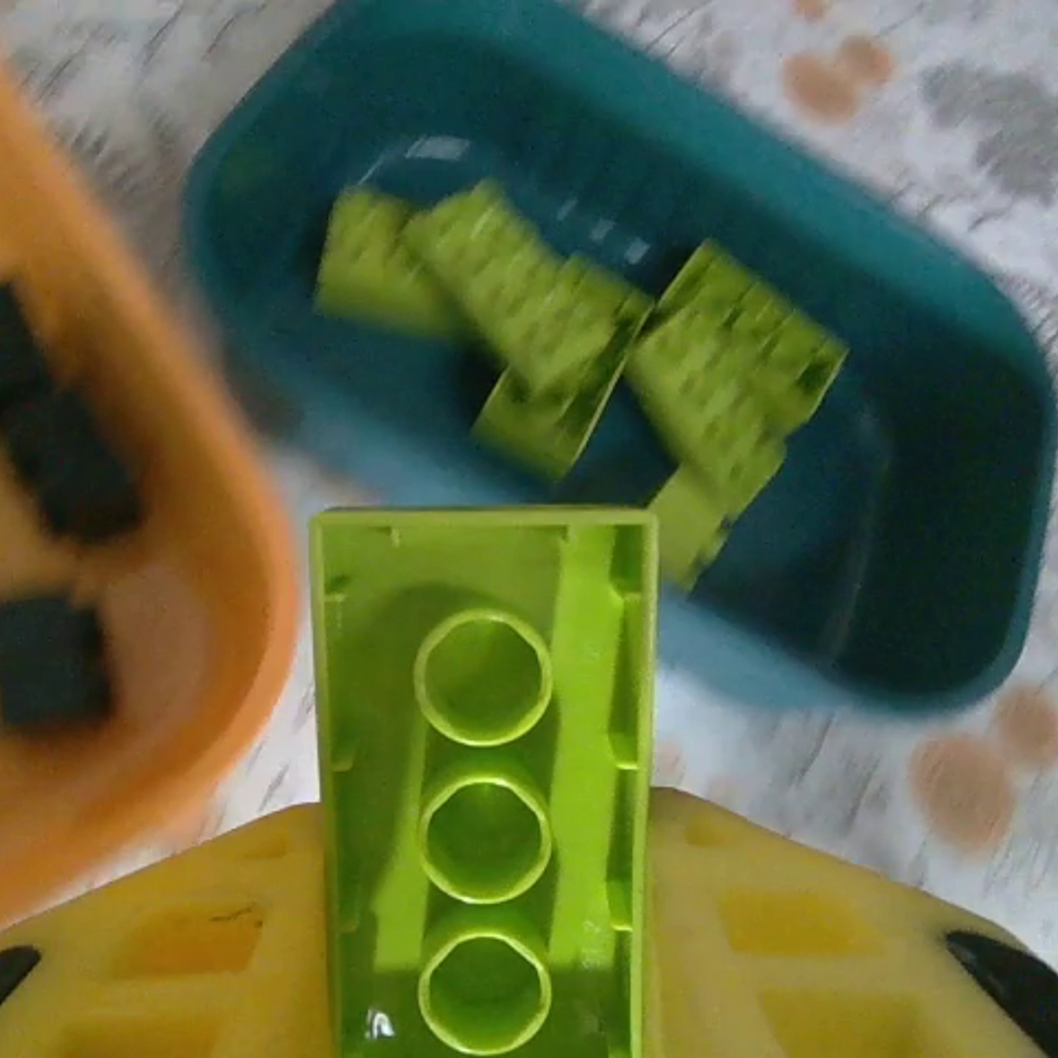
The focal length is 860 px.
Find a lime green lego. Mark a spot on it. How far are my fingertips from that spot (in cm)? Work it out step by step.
Where the fingertips would meet: pixel (489, 844), depth ≈ 9.4 cm
Lime green lego: pixel (481, 638), depth ≈ 7.5 cm
Ahead = object depth − fingertip depth = 7.5 − 9.4 = -1.9 cm
Right of the fingertips ≈ -0.1 cm
Down from the fingertips ≈ -2.5 cm
Straight-line distance = √(ahead² + right² + down²) = √((-1.9)² + (-0.1)² + (-2.5)²) = 3.1 cm
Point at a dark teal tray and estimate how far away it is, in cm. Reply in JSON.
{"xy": [873, 583], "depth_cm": 28.5}
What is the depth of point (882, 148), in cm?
38.4
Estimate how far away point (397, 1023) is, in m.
0.077
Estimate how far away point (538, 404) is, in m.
0.259
